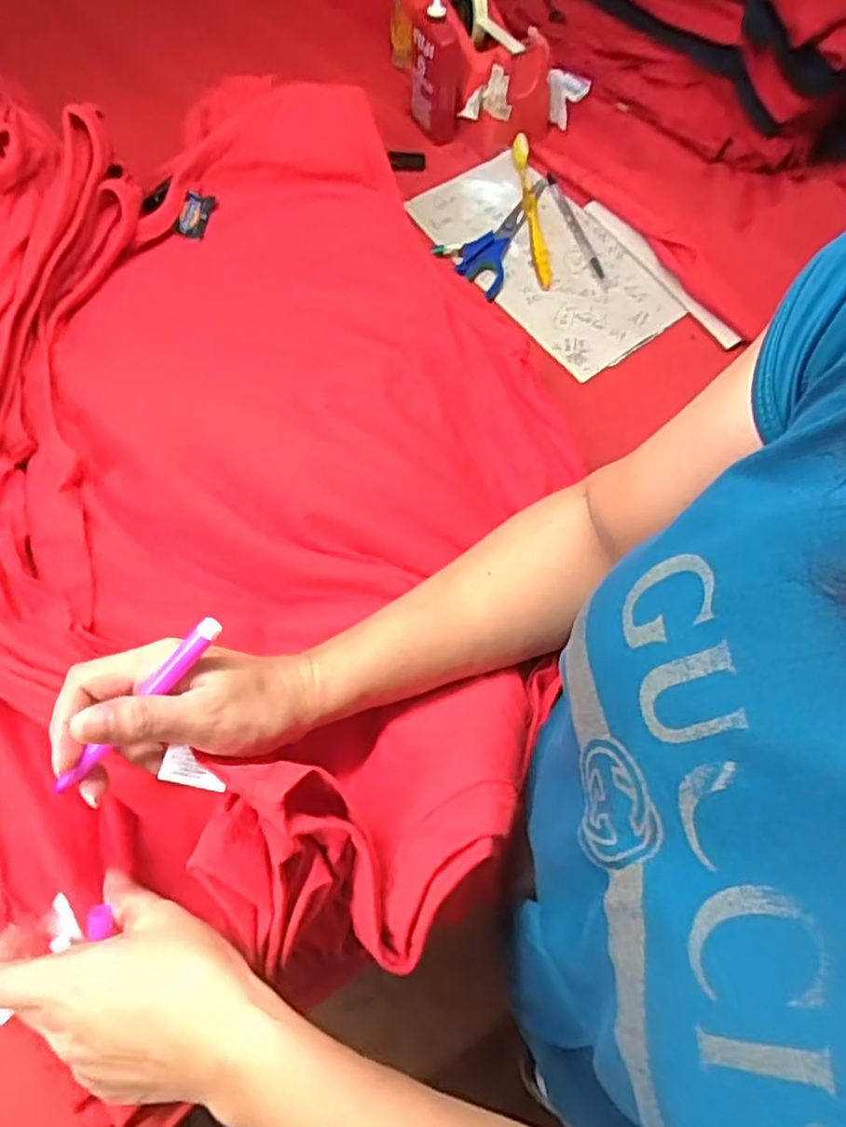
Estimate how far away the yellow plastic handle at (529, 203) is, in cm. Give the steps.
Edge pixels: (517, 134), (545, 290)
Actual span across the line of sight ≈ 15.2 cm
Span in the image = sqrt((545 - 517)^2 + (290 - 134)^2) = 158 px
Focal length ≈ 710 px
Depth = focal length * actual span / span in the image = 710 * 15.2 / 158 = 68.3 cm
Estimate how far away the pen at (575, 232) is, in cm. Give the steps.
Edge pixels: (547, 174), (603, 282)
Actual span across the line of sight ≈ 11.6 cm
Span in the image = sqrt((603 - 547)^2 + (282 - 174)^2) = 122 px
Depth = focal length * actual span / span in the image = 710 * 11.6 / 122 = 67.5 cm
